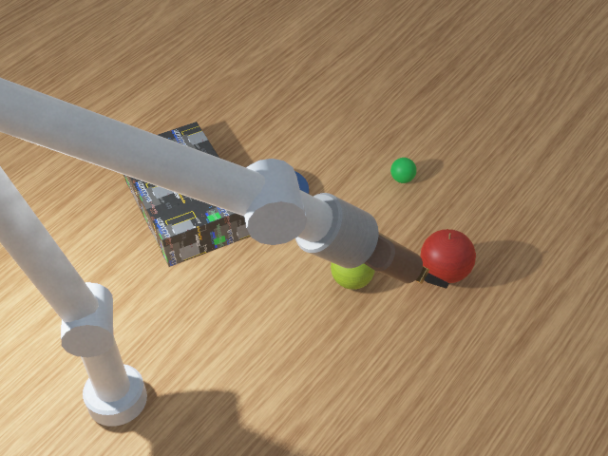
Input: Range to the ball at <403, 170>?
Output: 1.43 m
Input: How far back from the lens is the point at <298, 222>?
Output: 0.89 m
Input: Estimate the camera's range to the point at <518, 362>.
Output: 1.20 m
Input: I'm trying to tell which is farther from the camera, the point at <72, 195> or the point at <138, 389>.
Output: the point at <72, 195>
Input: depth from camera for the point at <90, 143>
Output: 0.82 m
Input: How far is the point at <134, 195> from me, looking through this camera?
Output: 1.45 m
